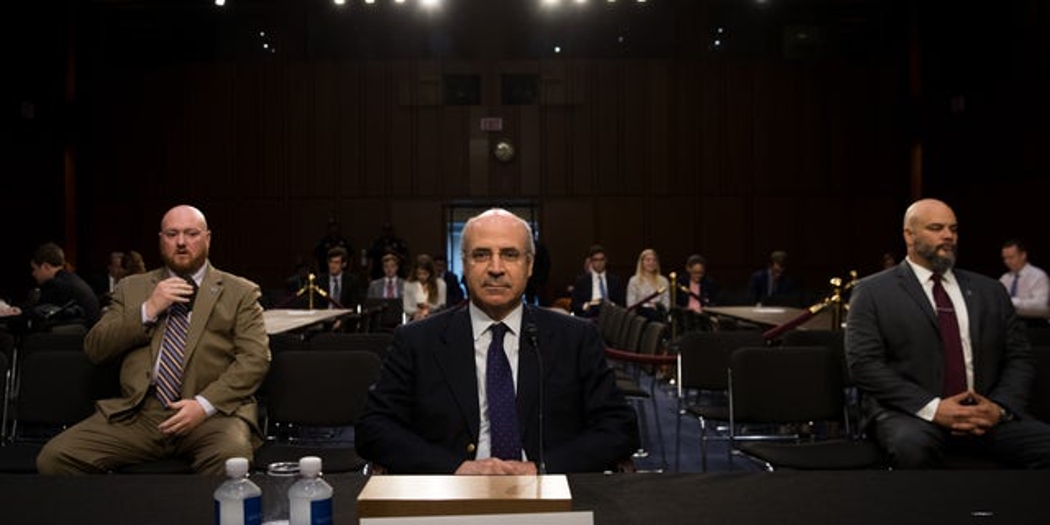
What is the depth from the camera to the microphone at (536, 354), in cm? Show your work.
Edges: (531, 323), (542, 473)
Actual span across the line of sight ~ 36.5 cm
Span in the image = sqrt((542 - 531)**2 + (473 - 323)**2) = 150 px
Focal length ~ 870 px
Distance = focal length * actual span / span in the image = 870 * 36.5 / 150 = 211.7 cm
